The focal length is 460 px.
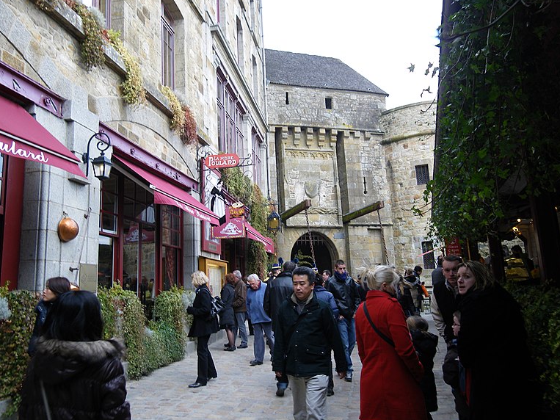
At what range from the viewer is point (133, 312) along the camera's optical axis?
6.16m

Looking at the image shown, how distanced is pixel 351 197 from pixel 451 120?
1756cm

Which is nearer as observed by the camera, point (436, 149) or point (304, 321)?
point (304, 321)

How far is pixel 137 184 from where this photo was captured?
25.6 feet

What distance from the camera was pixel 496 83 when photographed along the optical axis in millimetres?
3106

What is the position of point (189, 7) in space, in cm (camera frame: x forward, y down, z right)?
(1042, -460, -206)

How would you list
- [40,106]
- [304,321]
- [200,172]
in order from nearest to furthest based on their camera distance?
[304,321], [40,106], [200,172]

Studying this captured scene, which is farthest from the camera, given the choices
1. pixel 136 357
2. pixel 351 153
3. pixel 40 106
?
pixel 351 153

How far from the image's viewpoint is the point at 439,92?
486 cm

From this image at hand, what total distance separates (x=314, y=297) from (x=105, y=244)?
4.22m

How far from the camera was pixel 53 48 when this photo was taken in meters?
5.52

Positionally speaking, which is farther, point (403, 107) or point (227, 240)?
point (403, 107)

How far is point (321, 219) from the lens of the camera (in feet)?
68.9

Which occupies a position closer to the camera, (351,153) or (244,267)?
(244,267)

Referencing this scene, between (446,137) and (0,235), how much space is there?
15.3 ft

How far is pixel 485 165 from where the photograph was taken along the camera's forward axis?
12.1 ft

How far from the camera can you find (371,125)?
900 inches

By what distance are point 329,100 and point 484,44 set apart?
1980 centimetres

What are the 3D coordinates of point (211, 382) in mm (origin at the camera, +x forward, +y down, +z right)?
(6128, 2324, -918)

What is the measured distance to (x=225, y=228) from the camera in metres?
10.6

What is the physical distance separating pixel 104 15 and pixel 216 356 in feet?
20.0

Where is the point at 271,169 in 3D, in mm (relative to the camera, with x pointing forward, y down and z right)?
(20897, -1860, -372)

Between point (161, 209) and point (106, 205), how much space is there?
1853 millimetres
